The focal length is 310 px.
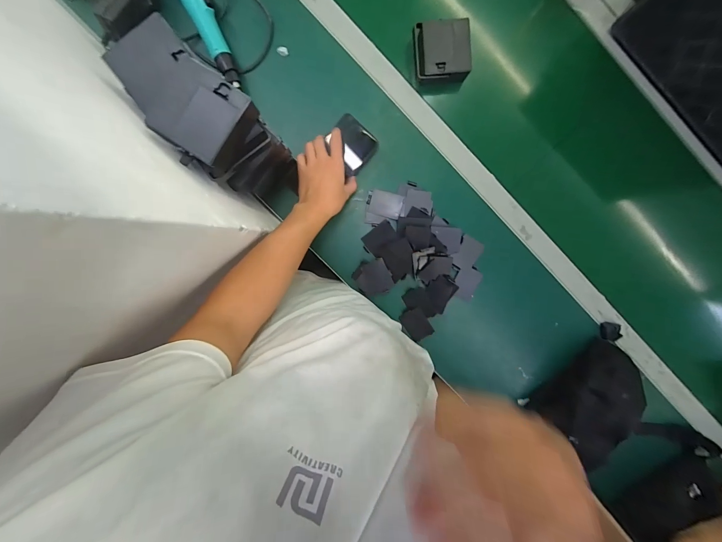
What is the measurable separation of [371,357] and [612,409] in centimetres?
50.3

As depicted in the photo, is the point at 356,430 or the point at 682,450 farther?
the point at 682,450

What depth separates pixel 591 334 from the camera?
590 mm

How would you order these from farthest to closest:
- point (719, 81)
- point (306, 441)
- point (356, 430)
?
point (719, 81) > point (356, 430) > point (306, 441)

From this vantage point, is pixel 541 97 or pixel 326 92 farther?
pixel 541 97

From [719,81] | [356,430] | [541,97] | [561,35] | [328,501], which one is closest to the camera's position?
[328,501]

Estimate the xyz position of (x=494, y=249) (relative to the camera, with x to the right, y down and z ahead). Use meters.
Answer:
(0.269, -0.044, 0.623)

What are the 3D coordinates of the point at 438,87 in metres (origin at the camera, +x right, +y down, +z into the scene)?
(0.144, -0.341, 0.571)

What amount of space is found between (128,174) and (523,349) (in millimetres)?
682

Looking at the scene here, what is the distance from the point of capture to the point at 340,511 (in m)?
0.200

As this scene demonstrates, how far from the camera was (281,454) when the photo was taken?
22.0 cm

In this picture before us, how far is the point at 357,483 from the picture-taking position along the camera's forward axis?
0.221m

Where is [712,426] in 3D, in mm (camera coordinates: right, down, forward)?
(732, 324, 641)

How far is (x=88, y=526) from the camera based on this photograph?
143mm

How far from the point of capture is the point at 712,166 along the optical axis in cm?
60.6

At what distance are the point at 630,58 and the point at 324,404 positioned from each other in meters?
0.770

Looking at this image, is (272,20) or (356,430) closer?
(356,430)

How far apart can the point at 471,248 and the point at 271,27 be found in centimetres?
53.5

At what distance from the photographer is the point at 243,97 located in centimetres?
32.9

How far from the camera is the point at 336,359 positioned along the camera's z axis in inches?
13.83

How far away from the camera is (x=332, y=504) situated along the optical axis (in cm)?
20.2

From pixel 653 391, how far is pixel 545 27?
2.628 ft

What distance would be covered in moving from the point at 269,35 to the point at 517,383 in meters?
0.811
